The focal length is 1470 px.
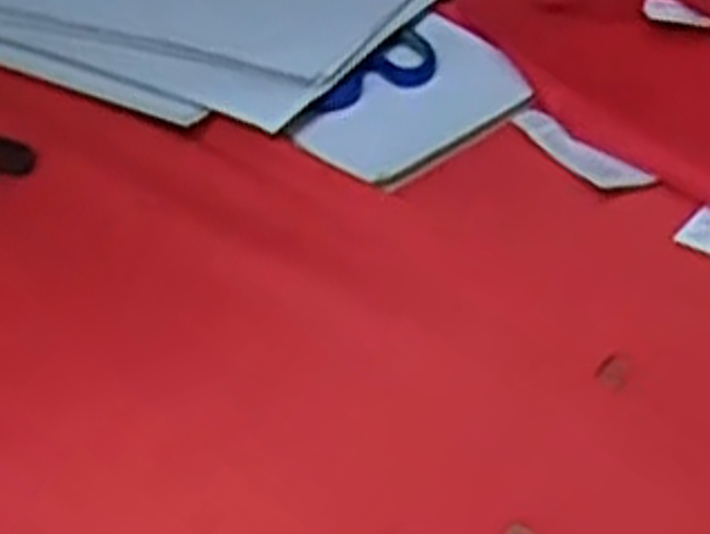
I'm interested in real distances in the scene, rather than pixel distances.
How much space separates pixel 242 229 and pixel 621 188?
0.184m

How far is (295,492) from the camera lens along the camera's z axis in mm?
580

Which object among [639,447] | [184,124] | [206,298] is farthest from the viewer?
[184,124]

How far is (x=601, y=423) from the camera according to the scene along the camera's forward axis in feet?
1.951

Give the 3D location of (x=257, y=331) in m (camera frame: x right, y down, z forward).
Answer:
(-0.042, 0.028, 0.644)

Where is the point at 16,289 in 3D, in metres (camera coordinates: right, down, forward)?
(-0.150, 0.010, 0.663)

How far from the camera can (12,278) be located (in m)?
0.667

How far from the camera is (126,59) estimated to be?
78.5cm

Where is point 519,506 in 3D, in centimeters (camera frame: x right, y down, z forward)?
(6.3, 9.2, 56.5)

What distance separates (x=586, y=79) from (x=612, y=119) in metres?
0.036

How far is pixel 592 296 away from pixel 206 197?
189 mm

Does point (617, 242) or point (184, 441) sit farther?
point (617, 242)

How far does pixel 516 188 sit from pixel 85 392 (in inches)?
8.93

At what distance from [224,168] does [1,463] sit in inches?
7.75

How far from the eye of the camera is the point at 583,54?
781mm

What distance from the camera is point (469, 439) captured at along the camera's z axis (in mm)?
595

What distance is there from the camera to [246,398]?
0.612m

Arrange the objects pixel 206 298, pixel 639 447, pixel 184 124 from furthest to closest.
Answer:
pixel 184 124
pixel 206 298
pixel 639 447

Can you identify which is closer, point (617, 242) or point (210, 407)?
point (210, 407)

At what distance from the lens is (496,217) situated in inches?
26.99

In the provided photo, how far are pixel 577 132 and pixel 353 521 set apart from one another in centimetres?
26.1

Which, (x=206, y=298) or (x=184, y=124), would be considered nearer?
(x=206, y=298)

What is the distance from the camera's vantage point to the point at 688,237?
2.236ft
